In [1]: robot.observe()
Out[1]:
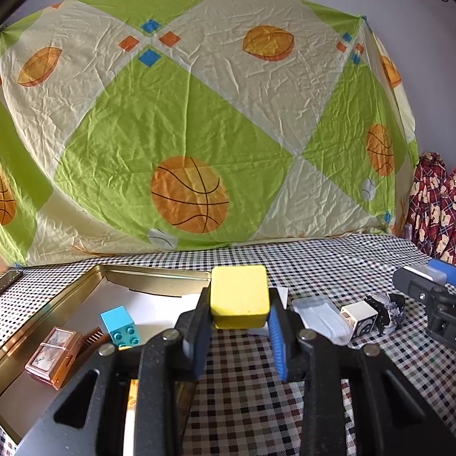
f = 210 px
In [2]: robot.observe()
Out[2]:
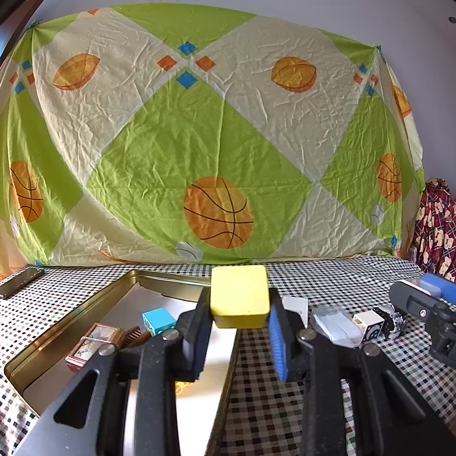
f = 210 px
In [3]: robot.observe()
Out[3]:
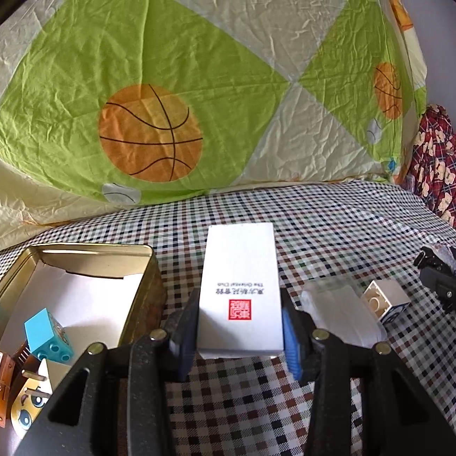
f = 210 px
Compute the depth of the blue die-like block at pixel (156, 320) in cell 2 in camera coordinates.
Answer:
229 mm.
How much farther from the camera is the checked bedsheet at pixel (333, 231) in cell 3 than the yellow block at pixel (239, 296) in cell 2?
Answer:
187 mm.
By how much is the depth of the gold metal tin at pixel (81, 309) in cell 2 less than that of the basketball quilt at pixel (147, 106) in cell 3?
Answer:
32 mm.
